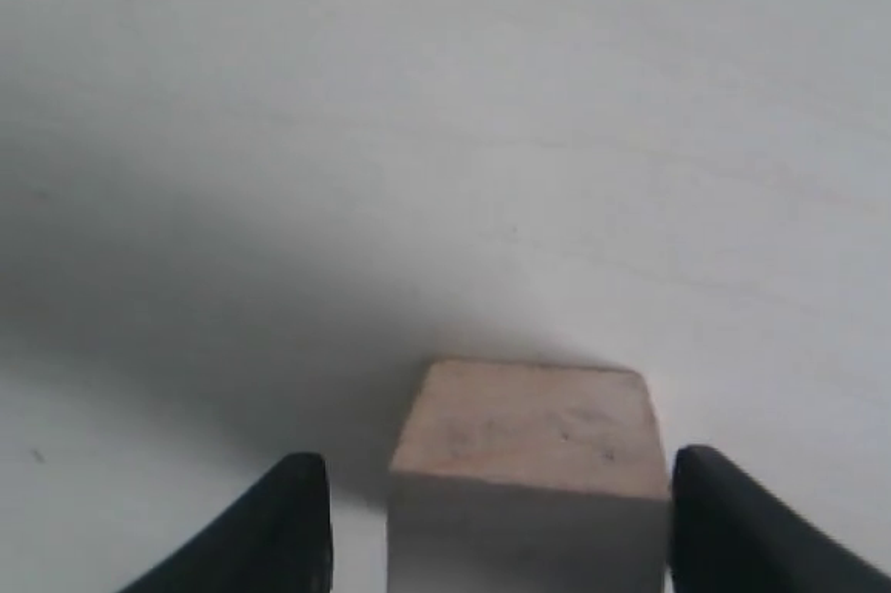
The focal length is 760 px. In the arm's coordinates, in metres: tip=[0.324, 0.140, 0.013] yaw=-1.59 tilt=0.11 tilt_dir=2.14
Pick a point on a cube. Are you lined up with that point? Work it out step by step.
Cube: at (532, 519)
Where the gripper would land: (500, 509)
Error right in the picture ≈ 0.005 m
Error up in the picture ≈ 0.009 m
Picture right, in the arm's axes = (cos(yaw), sin(yaw)) = (cos(-1.59), sin(-1.59)) = (-0.019, -1.000)
Picture up, in the arm's axes = (-sin(yaw), cos(yaw)) = (1.000, -0.019)
Move = error right * picture right + error up * picture up = 0.005 * (-0.019, -1.000) + 0.009 * (1.000, -0.019) = (0.009, -0.005) m
New position = tip + move = (0.324, 0.140) + (0.009, -0.005) = (0.333, 0.135) m
Distance to move = sqrt(0.009^2 + (-0.005)^2) = 0.010 m
Lined up (within 0.02 m)? 0.010 < 0.02, so yes
